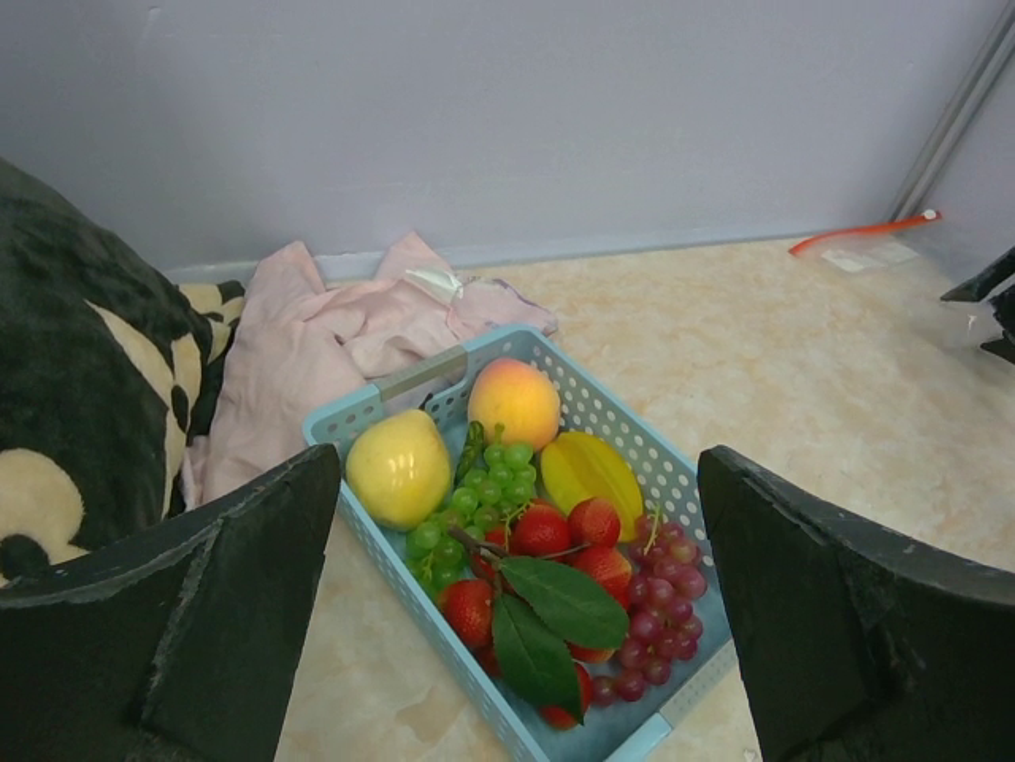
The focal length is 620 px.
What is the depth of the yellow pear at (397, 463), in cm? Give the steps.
Actual size ≈ 7.5 cm
Edge pixels: (372, 426), (431, 512)
Size in pixels = √((431 - 372)² + (512 - 426)²) = 104 px
Depth = focal length × actual size / size in pixels = 620 × 7.5 / 104 = 44.7 cm
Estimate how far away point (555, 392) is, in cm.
50.4
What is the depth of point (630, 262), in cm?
77.0
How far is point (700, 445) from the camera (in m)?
0.566
